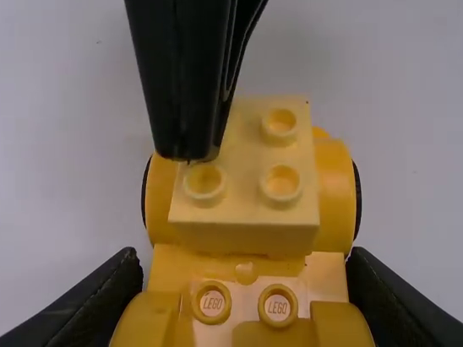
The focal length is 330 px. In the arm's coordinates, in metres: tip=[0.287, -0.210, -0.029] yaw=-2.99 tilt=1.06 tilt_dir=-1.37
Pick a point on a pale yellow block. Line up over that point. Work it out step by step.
Pale yellow block: at (243, 225)
Going straight down, the gripper lands at: (239, 267)
Offset right in the image ≈ 0.003 m
Offset up in the image ≈ 0.003 m
Image right, in the arm's axes = (cos(yaw), sin(yaw)) = (cos(-2.99), sin(-2.99)) = (-0.989, -0.151)
Image up, in the arm's axes = (-sin(yaw), cos(yaw)) = (0.151, -0.989)
Move = offset right × image right + offset up × image up = 0.003 × (-0.989, -0.151) + 0.003 × (0.151, -0.989) = (-0.003, -0.003) m
Target = tip + move = (0.287, -0.210) + (-0.003, -0.003) = (0.284, -0.213) m
Length of the move = √((-0.003)² + (-0.003)²) = 0.004 m
Lined up before the move (within 0.02 m)? 0.004 < 0.02, so yes
